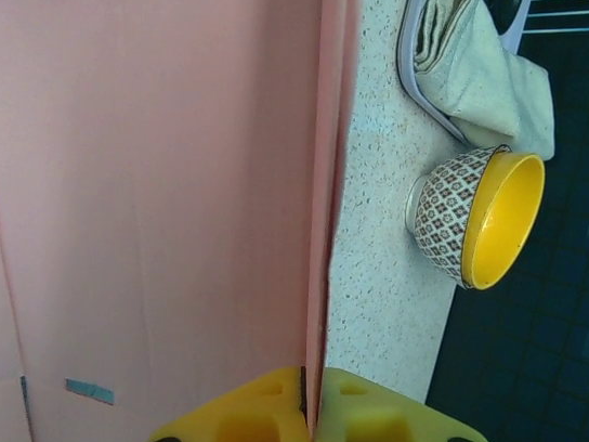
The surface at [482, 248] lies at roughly 35.6 cm from the camera.
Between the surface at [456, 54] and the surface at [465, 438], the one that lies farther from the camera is the surface at [456, 54].
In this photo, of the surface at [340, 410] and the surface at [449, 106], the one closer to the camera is the surface at [340, 410].
